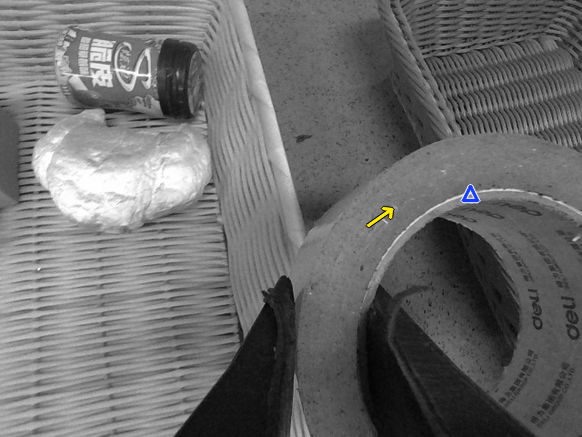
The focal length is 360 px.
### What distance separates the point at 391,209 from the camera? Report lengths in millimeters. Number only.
84

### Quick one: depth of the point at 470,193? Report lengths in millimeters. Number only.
86

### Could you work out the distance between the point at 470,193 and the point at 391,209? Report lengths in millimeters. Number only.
20

